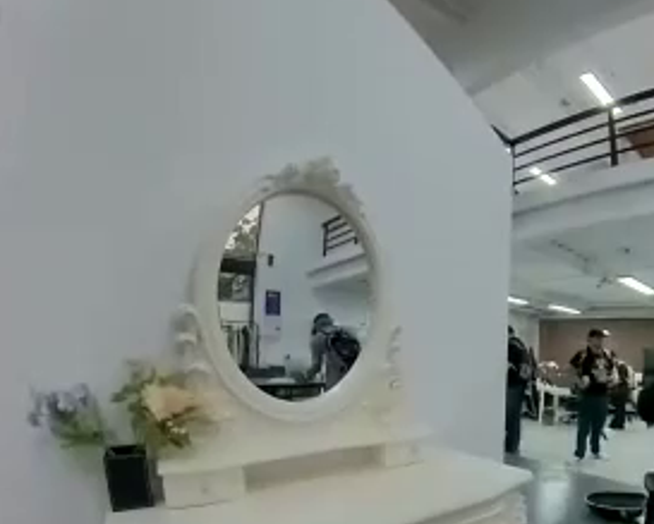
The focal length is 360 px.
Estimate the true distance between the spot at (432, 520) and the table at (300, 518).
Just about 11.1 inches.
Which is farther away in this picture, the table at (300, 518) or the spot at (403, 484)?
I'd go with the spot at (403, 484).
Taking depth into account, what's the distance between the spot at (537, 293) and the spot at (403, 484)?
Somewhere around 179.9 inches.
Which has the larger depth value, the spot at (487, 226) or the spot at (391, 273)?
I'd go with the spot at (487, 226).
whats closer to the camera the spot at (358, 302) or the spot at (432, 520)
The spot at (432, 520), it seems.
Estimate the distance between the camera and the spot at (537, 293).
Its depth is about 176.0 inches.
